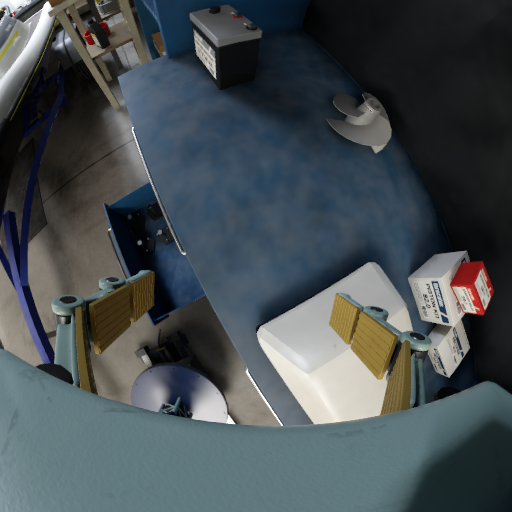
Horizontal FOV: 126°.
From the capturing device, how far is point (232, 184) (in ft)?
1.306

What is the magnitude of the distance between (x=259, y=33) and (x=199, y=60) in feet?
0.628

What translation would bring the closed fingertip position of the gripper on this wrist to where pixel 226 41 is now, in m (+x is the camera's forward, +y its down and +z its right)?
(0.085, -0.416, -0.042)

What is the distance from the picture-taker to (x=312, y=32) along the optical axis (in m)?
0.430

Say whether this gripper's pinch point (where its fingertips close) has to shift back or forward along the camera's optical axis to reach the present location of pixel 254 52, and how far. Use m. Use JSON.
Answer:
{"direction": "forward", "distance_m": 0.138}

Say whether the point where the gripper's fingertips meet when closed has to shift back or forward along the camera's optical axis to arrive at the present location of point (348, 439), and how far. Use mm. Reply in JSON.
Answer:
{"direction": "back", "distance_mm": 172}

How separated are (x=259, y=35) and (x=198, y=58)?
19.1 centimetres

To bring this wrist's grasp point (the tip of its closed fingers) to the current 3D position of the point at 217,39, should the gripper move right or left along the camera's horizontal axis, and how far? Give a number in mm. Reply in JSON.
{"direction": "left", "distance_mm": 56}

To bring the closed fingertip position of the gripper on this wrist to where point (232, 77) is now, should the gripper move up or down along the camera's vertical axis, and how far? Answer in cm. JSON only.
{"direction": "up", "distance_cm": 41.5}

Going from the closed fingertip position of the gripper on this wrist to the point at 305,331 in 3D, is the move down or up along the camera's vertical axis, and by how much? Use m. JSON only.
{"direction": "down", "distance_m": 0.066}

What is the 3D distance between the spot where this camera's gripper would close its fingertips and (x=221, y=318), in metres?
0.199

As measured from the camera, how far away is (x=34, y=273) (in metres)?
1.103

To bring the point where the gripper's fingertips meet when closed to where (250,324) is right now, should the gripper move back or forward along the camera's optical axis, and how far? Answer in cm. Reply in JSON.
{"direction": "forward", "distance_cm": 18.6}

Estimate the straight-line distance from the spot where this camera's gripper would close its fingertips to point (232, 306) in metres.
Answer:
0.193

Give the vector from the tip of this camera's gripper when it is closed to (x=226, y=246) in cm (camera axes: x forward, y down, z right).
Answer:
(19.3, -5.6, -4.0)

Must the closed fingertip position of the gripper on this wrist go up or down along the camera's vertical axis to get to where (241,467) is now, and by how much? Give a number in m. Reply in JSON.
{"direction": "up", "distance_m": 0.016}

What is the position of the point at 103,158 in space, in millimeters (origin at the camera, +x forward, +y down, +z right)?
(1216, -648, -1013)

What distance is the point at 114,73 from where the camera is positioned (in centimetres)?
127.0

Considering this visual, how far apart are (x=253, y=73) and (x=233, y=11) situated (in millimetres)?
158

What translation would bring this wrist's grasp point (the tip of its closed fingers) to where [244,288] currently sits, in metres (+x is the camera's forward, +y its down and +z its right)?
(0.190, 0.014, -0.009)
